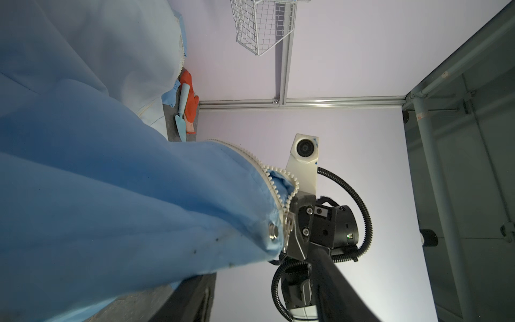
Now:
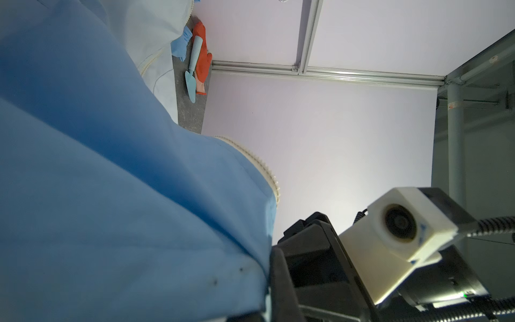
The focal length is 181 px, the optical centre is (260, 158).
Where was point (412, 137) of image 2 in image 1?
[389, 151]
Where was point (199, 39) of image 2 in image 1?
[187, 85]
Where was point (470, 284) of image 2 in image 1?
moved
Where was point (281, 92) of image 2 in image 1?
[266, 123]
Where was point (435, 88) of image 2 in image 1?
[399, 106]
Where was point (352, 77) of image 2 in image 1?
[327, 104]
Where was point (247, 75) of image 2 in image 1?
[232, 111]
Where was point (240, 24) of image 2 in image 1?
[222, 70]
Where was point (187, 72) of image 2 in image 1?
[177, 116]
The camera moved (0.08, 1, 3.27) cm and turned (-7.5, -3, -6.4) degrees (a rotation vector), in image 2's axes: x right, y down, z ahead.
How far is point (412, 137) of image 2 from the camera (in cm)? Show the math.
Match in image 1: (389, 151)
Lens distortion: small
With the camera's turn undone = (389, 151) rotated by (7.5, 3, 6.4) degrees = (406, 142)
Disparity in x = 406 − 412 = -6 px, too small to triangulate
Estimated depth ≈ 71.3 cm
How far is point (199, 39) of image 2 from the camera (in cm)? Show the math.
Match in image 1: (187, 85)
Lens distortion: small, but non-square pixels can throw off triangulation
Estimated depth ≈ 57.9 cm
